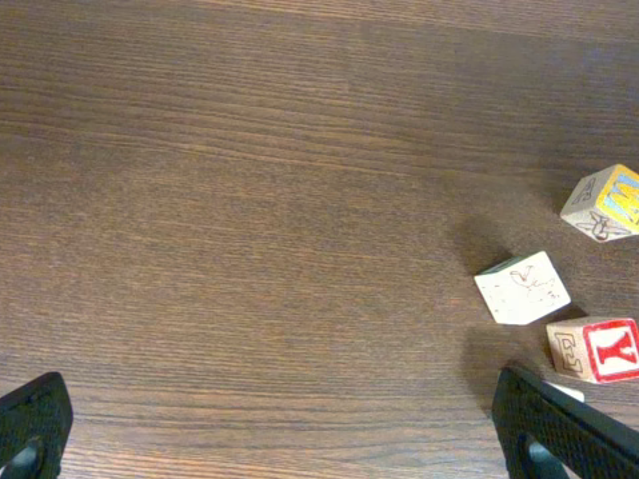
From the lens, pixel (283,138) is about 0.276 metres away.
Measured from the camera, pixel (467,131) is 0.288 metres away.
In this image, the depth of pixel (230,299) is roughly 0.255 metres.
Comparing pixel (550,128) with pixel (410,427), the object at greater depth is pixel (550,128).
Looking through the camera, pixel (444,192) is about 0.279 metres away.
